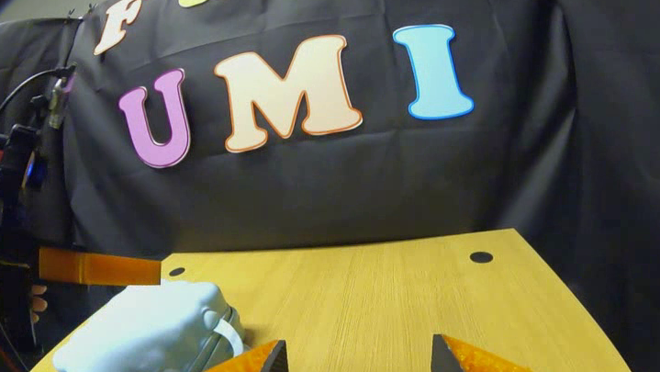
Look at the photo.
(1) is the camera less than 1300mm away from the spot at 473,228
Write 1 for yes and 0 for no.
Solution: 1
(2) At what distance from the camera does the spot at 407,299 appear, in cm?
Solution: 52.7cm
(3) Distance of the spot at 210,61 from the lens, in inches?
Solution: 29.5in
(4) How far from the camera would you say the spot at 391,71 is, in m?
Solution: 0.716m
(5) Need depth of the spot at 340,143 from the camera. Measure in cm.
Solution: 76.4cm
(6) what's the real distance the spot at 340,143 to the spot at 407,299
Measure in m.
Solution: 0.466m
